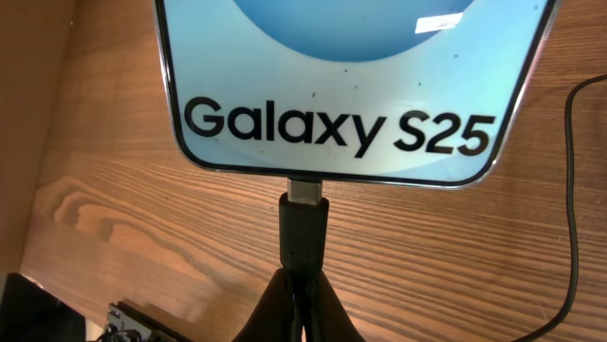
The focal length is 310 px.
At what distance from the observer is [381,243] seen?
1.034 feet

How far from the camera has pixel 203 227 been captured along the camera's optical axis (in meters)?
0.44

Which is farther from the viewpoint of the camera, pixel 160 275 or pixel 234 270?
pixel 160 275

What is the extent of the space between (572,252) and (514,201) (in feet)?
0.17

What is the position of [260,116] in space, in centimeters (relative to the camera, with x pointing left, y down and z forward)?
(0.8, -1.1, 6.4)

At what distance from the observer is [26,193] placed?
70.3 cm

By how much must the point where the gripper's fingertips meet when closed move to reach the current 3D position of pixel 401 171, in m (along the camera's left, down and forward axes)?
(-0.022, -0.035, -0.028)

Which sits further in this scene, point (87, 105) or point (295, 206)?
point (87, 105)

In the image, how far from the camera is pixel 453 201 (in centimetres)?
28.8

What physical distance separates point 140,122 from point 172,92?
1.820 ft

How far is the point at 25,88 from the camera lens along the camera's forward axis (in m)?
0.68

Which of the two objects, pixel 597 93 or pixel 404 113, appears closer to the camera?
pixel 404 113

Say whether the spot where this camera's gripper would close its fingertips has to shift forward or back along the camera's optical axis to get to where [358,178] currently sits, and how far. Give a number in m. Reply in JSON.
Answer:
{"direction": "back", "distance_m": 0.027}

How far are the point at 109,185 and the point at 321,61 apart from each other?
2.055ft

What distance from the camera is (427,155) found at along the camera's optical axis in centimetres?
6.4

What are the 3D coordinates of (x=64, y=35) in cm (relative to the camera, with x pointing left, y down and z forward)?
(56.8, -32.4, 73.4)

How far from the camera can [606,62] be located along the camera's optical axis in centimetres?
24.9

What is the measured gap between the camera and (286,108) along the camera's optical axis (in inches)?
2.47

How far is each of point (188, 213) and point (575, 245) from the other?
17.40 inches

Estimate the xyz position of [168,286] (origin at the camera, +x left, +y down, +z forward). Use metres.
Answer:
(0.197, 0.173, 0.456)

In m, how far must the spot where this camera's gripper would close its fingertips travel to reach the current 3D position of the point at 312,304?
0.03

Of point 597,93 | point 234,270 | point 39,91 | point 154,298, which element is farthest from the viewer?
point 39,91

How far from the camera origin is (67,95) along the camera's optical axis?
70.5cm

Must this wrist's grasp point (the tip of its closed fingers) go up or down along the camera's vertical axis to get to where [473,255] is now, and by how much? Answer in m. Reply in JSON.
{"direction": "down", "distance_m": 0.041}

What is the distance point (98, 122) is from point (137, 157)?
170 millimetres

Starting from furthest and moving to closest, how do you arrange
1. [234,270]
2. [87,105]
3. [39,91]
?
1. [39,91]
2. [87,105]
3. [234,270]
